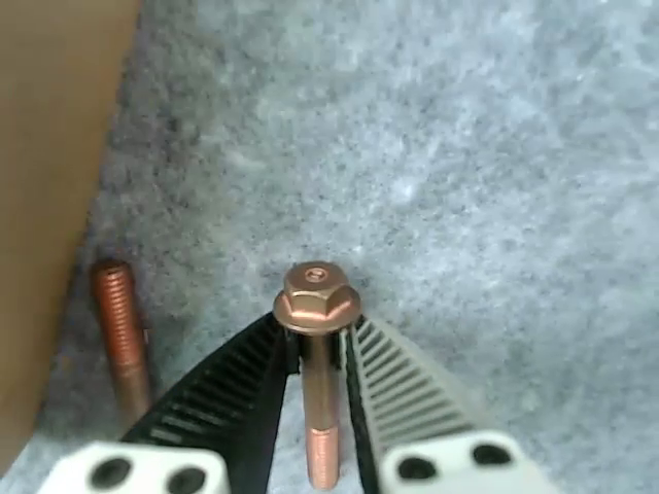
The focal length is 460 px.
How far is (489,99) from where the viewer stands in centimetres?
9.9

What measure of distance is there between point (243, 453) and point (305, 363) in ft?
0.127

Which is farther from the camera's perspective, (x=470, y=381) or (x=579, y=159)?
(x=470, y=381)

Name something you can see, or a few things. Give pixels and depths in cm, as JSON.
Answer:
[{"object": "bolt", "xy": [320, 382], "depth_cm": 11.8}]

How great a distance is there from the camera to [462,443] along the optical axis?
2.99 inches

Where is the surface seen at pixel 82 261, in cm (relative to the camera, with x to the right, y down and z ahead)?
(-6.3, 0.4, 12.0)

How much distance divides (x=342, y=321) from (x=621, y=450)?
0.314 feet

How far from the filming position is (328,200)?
110mm

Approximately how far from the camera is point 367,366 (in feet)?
0.329

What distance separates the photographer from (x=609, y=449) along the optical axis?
0.135m

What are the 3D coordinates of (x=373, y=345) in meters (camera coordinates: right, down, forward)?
(0.010, 0.023, 0.106)

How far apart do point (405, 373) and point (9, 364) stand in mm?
85

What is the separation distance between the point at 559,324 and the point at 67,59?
0.401 ft

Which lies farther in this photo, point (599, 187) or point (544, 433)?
point (544, 433)

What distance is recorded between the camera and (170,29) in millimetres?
97

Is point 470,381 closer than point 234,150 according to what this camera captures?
No

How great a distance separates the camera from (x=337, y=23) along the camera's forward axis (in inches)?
3.73

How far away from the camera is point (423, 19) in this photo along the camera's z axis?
9.4 centimetres
